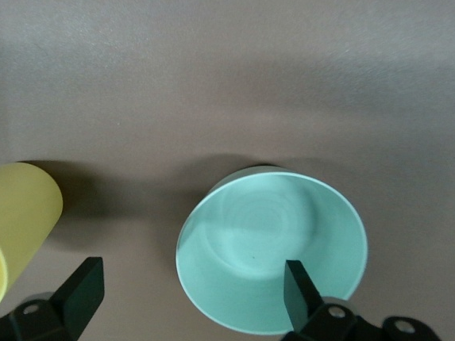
If the goal is to move the gripper away from the yellow cup at column 9, row 204, is the correct sideways direction left or right?
A: right B: left
Answer: A
In this photo, is the pale mint-green bowl at column 264, row 216 on the left or the right side of the gripper?
A: right B: left
Answer: A
do the fingertips overshoot the pale mint-green bowl at column 264, row 216 when the gripper goes 2.8 cm forward?
A: Yes B: No
Answer: B
